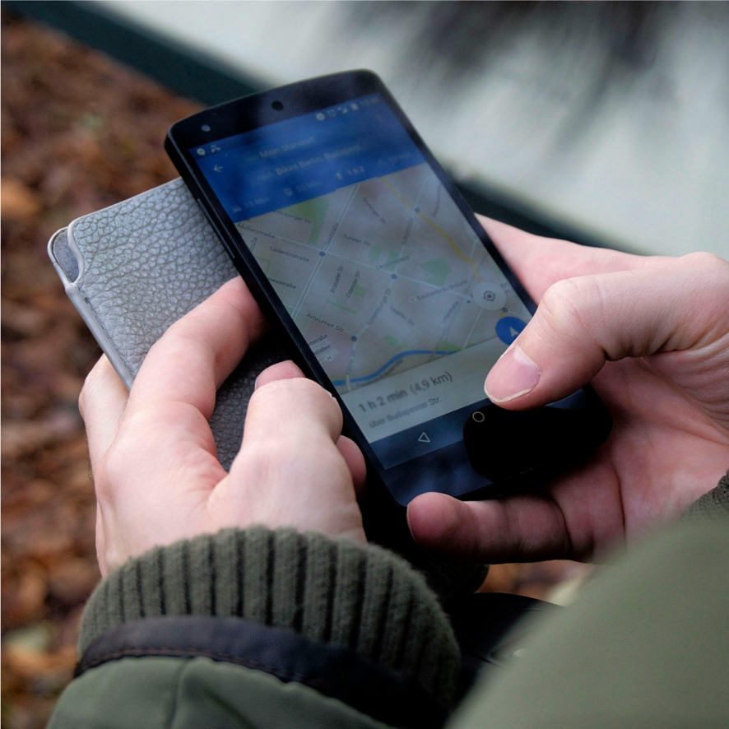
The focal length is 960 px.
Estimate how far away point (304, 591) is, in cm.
20.8
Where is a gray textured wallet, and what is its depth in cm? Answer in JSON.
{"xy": [163, 288], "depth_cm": 30.0}
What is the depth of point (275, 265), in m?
0.303
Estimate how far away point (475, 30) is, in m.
0.370
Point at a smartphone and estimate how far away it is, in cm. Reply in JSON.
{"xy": [376, 281], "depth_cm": 31.1}
